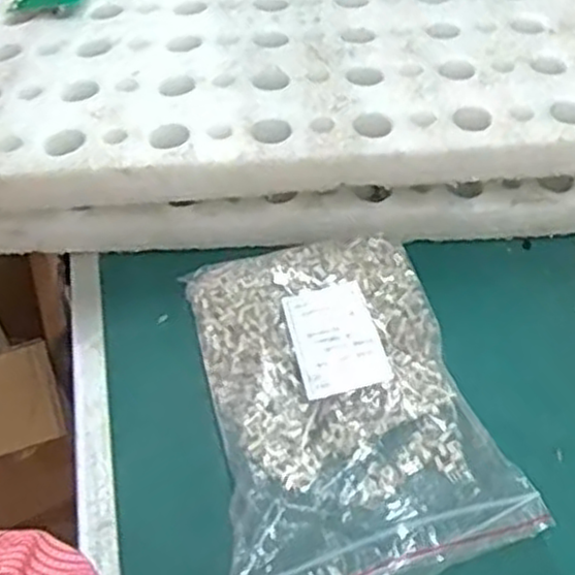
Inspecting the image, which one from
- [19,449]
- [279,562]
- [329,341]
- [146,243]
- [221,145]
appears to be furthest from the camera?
[19,449]

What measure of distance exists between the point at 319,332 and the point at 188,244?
147 millimetres

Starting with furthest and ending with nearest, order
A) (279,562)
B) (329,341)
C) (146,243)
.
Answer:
(146,243) > (329,341) > (279,562)

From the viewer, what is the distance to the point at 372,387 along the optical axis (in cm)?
43.2

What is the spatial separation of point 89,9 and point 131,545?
17.61 inches

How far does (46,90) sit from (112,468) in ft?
0.934

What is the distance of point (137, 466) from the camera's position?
45.0cm

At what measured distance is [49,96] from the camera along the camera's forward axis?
568mm

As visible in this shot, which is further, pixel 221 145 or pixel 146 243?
pixel 146 243

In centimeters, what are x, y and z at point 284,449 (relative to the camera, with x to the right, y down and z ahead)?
(-0.1, 9.3, 45.0)

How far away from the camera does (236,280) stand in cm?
50.7

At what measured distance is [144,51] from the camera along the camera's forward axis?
0.602m

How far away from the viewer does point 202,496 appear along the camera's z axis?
0.423 m

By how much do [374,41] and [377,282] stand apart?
20.9 cm

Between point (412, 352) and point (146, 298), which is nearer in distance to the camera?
point (412, 352)

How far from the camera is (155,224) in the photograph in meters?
0.552

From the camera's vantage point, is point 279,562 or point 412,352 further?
point 412,352

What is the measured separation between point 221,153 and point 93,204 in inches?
3.91

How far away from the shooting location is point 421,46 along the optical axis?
0.576m

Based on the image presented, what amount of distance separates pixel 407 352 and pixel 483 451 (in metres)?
0.080

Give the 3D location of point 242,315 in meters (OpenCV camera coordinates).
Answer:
(-0.028, 0.017, 0.493)

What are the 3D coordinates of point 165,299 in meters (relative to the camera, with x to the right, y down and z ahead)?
(-0.082, 0.007, 0.532)

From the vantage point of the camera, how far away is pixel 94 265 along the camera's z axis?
564mm
